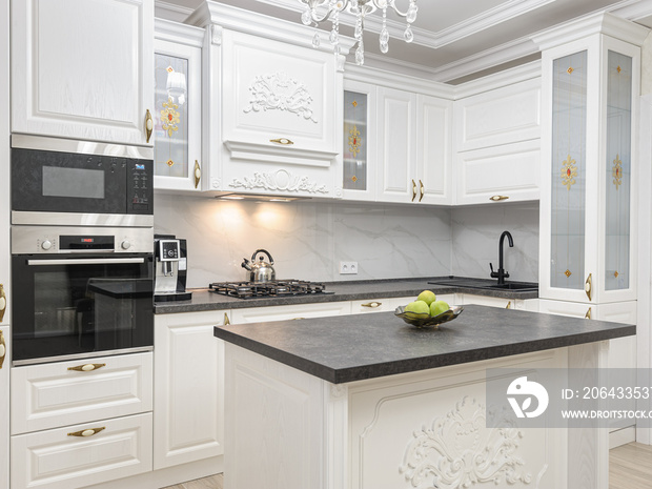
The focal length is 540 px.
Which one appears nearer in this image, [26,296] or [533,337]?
[533,337]

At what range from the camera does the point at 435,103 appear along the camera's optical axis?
13.5 feet

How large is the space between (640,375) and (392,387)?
2.55 meters

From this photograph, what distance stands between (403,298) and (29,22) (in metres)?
2.59

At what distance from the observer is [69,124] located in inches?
97.6

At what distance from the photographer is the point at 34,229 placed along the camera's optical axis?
2389 mm

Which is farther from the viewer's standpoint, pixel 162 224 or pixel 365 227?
pixel 365 227

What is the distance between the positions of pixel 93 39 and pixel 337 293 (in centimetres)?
193

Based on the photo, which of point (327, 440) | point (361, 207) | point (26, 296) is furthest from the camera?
point (361, 207)

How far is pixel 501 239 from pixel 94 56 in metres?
2.94

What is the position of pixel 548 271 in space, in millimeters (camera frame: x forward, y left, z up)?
(3480, -1438, -177)

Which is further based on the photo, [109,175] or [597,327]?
[109,175]

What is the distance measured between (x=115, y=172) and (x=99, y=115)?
0.92 ft

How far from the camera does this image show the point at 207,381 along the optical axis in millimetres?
2864

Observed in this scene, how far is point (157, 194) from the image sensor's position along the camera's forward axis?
3326 millimetres

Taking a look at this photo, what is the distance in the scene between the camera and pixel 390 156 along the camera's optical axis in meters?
3.91

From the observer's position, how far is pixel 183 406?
2.79m

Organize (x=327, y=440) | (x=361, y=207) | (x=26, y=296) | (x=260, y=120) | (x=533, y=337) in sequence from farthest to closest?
(x=361, y=207) → (x=260, y=120) → (x=26, y=296) → (x=533, y=337) → (x=327, y=440)

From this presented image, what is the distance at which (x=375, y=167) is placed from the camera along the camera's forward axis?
3842 millimetres

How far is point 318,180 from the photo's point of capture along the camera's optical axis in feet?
11.4

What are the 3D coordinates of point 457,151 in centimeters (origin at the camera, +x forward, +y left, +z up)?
(417, -103, 72)

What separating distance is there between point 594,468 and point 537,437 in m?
0.26

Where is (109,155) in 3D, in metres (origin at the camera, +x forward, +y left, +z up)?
(2.57, 1.04, 0.43)
